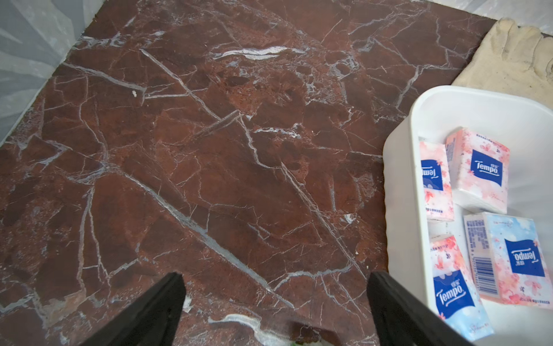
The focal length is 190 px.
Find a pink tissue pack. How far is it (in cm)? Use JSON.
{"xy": [477, 156], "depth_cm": 20.1}
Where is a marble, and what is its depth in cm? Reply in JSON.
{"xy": [191, 154], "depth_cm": 21.4}
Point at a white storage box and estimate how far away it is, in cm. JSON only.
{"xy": [473, 111], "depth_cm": 19.9}
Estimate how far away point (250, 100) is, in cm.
23.9
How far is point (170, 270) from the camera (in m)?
0.18
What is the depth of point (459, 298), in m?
0.16
